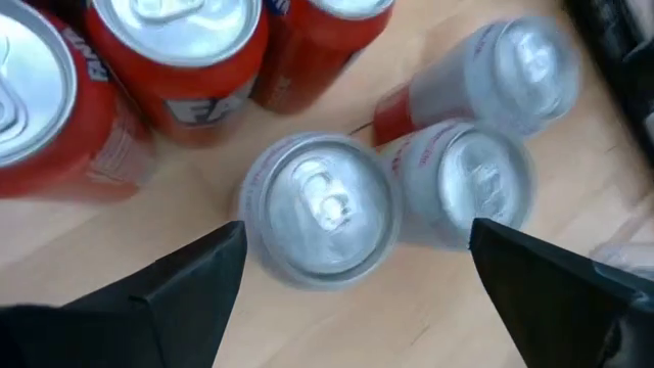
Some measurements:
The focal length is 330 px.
* **camera-to-point at 554,352 distance:** 8 centimeters.
* **depth difference (the point at 328,315 farther than the point at 36,205):** 5 centimeters.
* **nearest to cam (the point at 623,208|the point at 405,265):** The point at 405,265.
* **depth offset the point at 234,329 relative to the point at 50,109:** 12 centimeters.
* **the point at 554,352 to the point at 405,265 straight line:** 19 centimeters.
